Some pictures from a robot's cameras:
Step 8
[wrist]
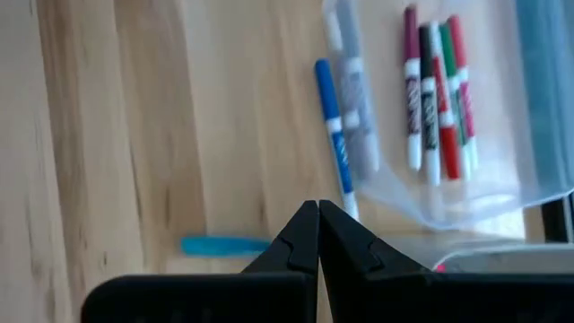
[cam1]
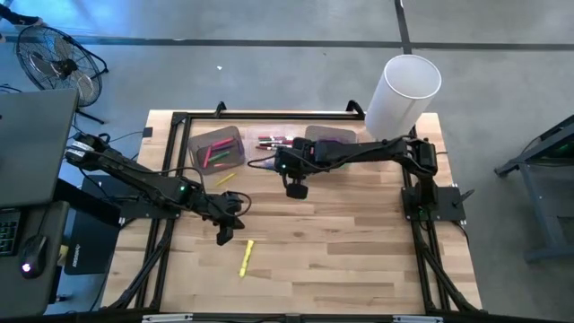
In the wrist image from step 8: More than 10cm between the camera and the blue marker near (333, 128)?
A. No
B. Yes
B.
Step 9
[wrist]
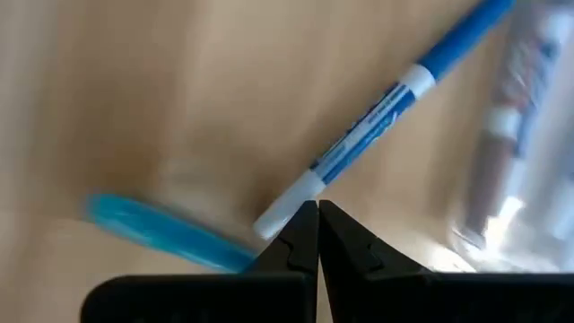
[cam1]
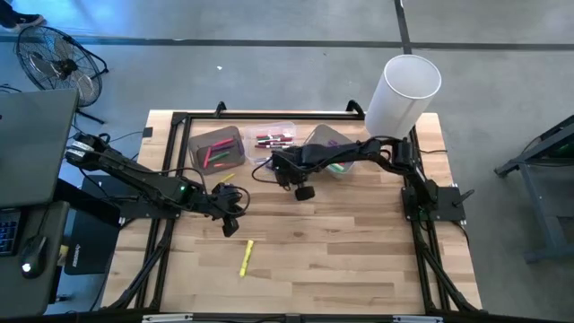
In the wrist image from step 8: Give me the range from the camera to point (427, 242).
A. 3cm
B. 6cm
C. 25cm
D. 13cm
C.
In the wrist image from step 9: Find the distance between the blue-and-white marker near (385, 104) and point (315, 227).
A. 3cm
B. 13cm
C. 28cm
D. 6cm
D.
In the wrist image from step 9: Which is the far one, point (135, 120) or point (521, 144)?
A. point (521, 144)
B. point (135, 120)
A.
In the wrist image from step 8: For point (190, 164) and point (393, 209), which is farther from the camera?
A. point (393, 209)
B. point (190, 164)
A.
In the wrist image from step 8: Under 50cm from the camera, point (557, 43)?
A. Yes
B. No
A.
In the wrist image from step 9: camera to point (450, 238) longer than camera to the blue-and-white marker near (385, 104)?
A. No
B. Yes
B.
